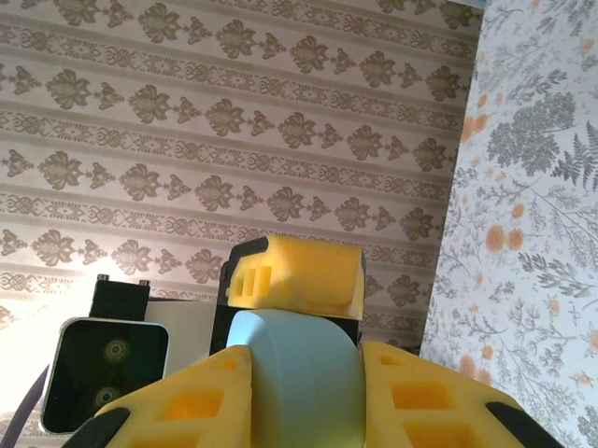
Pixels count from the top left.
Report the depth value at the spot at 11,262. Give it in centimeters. 65.2cm
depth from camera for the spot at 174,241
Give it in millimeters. 688mm
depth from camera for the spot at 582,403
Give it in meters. 0.367m
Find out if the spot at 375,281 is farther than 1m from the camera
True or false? False
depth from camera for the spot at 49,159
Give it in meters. 0.642m
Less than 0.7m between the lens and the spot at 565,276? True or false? True
